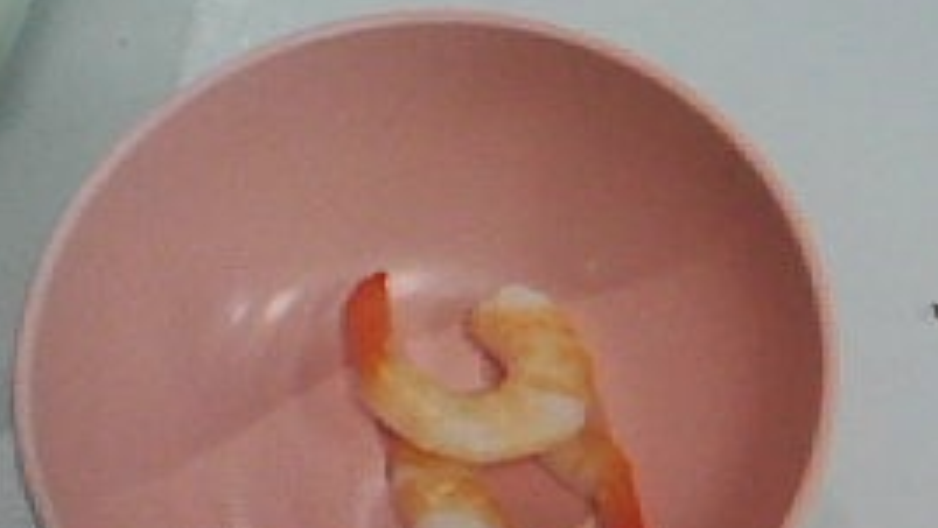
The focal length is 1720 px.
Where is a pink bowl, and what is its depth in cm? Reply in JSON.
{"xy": [463, 155], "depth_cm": 33.1}
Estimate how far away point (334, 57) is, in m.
0.315
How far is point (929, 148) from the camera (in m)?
0.371
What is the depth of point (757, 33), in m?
0.386
